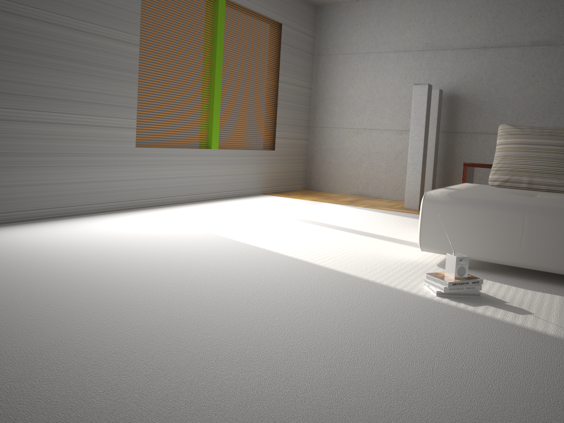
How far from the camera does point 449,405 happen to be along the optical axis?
1676 millimetres

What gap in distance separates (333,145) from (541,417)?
6.85 metres

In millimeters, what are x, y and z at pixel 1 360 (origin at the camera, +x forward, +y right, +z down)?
(1794, -993, 525)

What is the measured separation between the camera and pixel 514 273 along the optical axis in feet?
11.5

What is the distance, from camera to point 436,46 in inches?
285

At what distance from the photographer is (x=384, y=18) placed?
24.9 ft

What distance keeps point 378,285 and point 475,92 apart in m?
5.07

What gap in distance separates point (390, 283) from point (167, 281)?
52.3 inches

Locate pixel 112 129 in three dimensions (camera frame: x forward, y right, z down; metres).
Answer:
(4.94, -1.71, -0.83)

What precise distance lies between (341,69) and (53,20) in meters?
4.90

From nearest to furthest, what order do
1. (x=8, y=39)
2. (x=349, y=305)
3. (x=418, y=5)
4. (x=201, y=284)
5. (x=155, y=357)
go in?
(x=155, y=357) → (x=349, y=305) → (x=201, y=284) → (x=8, y=39) → (x=418, y=5)

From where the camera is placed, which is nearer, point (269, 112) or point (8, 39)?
point (8, 39)

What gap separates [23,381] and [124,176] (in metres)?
3.70

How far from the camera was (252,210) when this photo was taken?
18.8ft

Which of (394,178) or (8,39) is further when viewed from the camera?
(394,178)

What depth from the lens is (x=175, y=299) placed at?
8.34 ft

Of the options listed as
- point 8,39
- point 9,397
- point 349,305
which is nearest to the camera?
point 9,397

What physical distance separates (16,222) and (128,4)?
2394mm

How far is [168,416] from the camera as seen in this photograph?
4.98 ft

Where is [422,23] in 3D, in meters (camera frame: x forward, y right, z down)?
(7.31, 2.13, -2.85)

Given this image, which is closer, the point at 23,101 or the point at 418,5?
the point at 23,101

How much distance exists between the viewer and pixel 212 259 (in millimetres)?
3378

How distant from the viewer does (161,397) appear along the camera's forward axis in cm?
162
